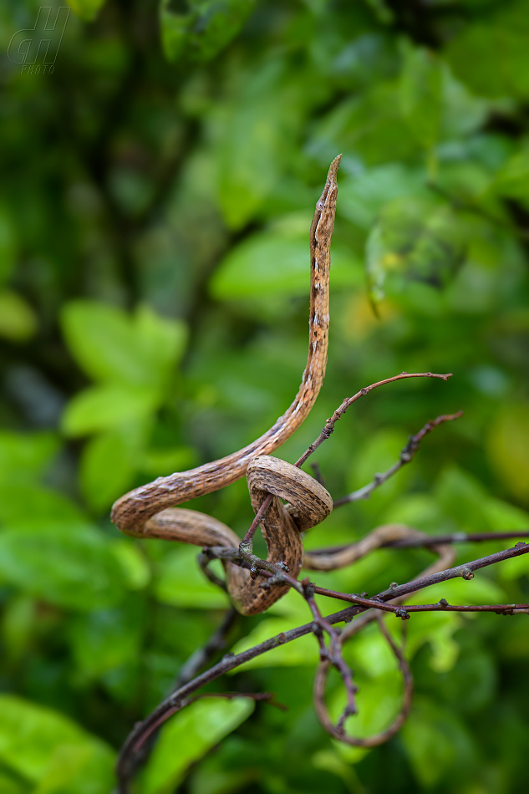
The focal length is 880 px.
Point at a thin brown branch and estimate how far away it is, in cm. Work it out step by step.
Position in the image: (326, 435)
Edges: (241, 542), (450, 372)
Span in the image = sqrt((450 - 241)^2 + (542 - 372)^2) = 269 px
Physical span ≈ 14.0 cm
Distance = focal length * physical span / span in the image = 880 * 14.0 / 269 = 45.8 cm
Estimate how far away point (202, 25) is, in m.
0.659
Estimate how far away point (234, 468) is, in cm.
48.6
